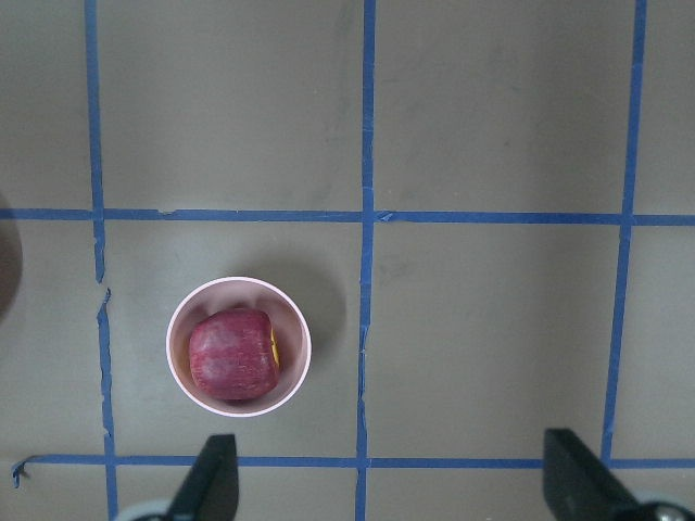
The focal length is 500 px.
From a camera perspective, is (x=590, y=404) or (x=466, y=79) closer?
(x=466, y=79)

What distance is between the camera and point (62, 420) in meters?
0.480

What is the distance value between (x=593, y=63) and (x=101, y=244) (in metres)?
0.466

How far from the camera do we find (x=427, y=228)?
1.499ft

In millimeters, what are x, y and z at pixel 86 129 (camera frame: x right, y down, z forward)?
(-232, -117, 444)

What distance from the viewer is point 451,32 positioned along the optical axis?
43.4 centimetres

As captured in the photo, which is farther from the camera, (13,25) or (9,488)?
(9,488)

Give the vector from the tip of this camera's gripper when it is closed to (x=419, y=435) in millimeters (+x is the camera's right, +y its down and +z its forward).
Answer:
(56, 109, 323)

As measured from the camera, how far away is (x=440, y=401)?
18.85 inches

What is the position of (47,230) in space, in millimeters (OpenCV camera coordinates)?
(-273, -29, 455)

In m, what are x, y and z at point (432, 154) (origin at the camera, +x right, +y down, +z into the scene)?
(0.074, -0.096, 0.448)

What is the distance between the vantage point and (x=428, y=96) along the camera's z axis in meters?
0.441

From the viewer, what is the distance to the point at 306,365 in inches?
16.42

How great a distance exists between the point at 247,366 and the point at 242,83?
24.2 centimetres

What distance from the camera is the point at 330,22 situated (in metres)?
0.432

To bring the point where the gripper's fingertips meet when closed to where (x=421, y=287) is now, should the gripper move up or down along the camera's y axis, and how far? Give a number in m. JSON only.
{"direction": "up", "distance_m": 0.035}

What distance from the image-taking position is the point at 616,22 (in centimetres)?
43.4

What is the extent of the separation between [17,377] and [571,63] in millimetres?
581

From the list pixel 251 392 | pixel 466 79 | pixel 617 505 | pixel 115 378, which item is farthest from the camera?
pixel 115 378

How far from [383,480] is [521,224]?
10.91 inches

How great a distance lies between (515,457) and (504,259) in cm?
19.4

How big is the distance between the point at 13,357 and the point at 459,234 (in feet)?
1.414

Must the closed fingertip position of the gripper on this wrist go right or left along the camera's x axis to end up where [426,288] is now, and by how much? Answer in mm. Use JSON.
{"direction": "right", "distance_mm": 59}

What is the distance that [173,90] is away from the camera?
43.9cm

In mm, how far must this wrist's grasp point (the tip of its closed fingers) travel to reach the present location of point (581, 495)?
59

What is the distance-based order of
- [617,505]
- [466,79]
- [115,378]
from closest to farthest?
[617,505]
[466,79]
[115,378]
